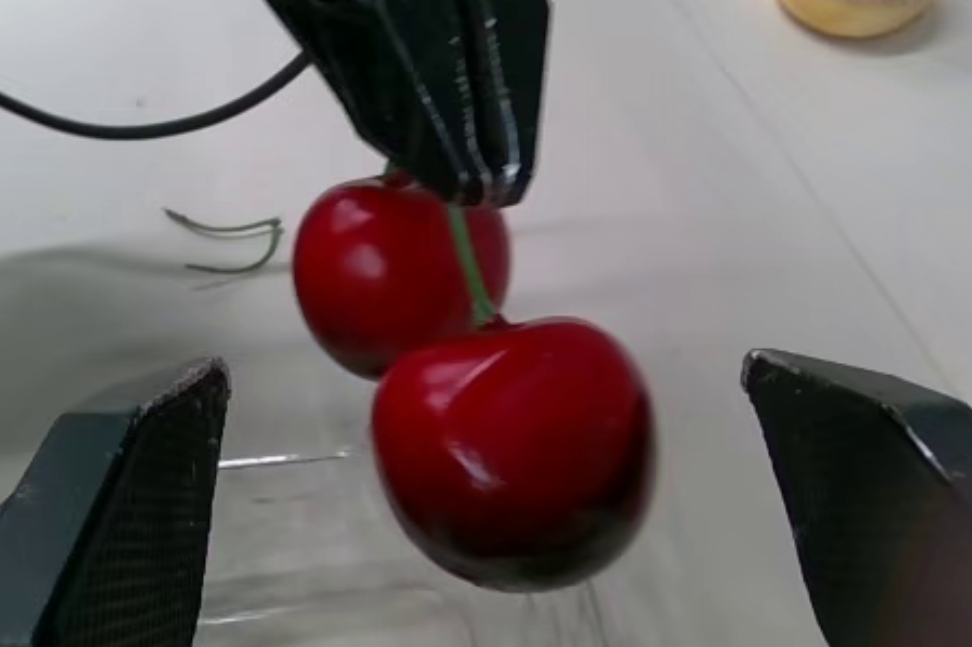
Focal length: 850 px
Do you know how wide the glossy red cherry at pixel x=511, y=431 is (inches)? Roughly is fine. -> 1 inch
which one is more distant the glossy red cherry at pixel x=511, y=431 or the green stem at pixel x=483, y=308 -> the green stem
